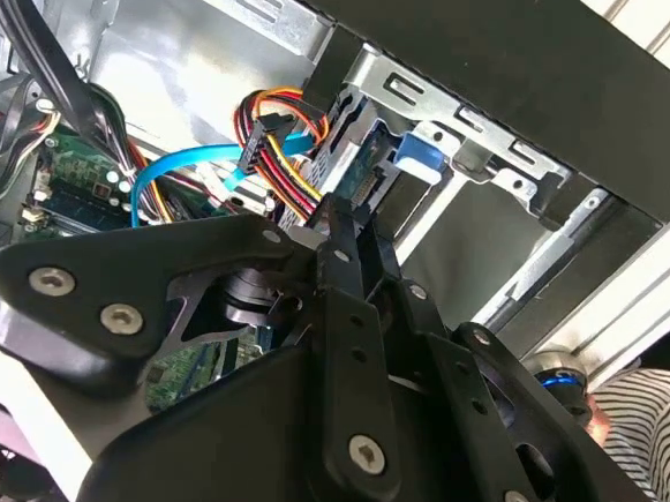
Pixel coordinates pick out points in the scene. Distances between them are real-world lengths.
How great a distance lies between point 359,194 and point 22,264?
0.408 feet

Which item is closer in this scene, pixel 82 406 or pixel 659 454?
pixel 82 406

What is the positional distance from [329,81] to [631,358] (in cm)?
45.5

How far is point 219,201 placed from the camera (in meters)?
0.267

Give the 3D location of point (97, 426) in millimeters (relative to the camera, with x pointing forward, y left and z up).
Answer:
(61, 33, -24)

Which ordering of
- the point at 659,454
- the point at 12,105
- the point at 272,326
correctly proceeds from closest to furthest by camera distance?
the point at 272,326 → the point at 12,105 → the point at 659,454

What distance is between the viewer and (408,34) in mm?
124

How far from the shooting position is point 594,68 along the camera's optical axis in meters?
0.132

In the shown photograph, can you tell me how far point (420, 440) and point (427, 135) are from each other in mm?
106

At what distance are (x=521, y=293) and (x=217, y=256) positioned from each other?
5.19 inches

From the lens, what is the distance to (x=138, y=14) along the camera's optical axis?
27.0 cm

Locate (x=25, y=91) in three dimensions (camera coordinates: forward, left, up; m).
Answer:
(0.209, 0.145, 0.075)

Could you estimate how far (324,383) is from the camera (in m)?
0.073

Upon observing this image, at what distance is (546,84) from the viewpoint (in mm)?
133

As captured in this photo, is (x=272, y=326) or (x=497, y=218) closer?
(x=272, y=326)

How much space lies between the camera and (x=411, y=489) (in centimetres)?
6.9

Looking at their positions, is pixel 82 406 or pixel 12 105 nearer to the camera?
pixel 82 406

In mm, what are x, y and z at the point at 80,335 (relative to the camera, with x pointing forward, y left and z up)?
(63, 36, -12)

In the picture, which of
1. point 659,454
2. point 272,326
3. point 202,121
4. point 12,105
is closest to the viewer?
point 272,326

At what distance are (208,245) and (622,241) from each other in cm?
14.5

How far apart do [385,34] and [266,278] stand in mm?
73

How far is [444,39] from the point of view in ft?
0.412

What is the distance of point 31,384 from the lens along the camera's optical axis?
0.205 ft
